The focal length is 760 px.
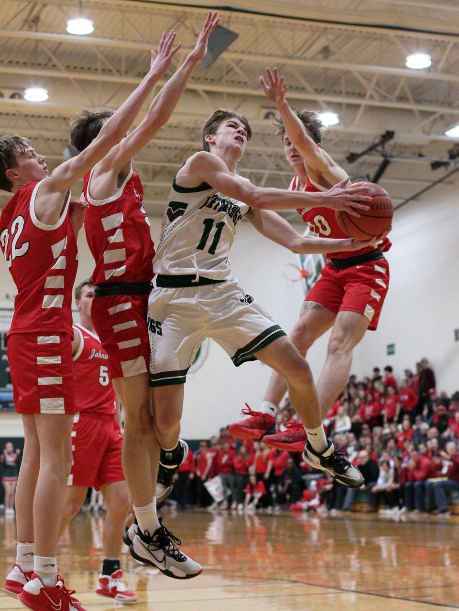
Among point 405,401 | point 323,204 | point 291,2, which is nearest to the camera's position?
point 323,204

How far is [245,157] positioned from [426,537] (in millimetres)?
13368

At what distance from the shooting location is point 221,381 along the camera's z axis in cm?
2353

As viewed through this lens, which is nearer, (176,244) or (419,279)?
(176,244)

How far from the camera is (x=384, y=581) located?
625cm

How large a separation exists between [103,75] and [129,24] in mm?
1826

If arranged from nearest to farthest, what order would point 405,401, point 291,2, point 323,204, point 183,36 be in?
point 323,204, point 291,2, point 183,36, point 405,401

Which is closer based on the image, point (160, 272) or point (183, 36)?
point (160, 272)

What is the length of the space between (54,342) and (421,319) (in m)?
17.9

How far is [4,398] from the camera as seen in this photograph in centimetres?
2117

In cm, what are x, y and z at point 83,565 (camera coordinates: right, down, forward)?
(-148, 264, 774)

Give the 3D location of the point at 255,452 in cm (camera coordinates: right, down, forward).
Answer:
(67, 376, 1953)

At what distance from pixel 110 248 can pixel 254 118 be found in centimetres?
1321

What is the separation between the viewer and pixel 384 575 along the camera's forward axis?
259 inches

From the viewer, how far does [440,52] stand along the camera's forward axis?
1605cm

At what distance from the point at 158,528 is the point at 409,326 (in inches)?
700

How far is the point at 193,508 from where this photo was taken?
21.0 meters

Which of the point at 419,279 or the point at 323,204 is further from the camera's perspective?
the point at 419,279

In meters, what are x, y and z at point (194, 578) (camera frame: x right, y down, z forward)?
(-0.32, 2.52, 7.03)

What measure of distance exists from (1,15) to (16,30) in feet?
5.15

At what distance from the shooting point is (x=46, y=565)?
3.98 m

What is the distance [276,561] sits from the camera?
790cm

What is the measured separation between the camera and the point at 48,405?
13.3ft
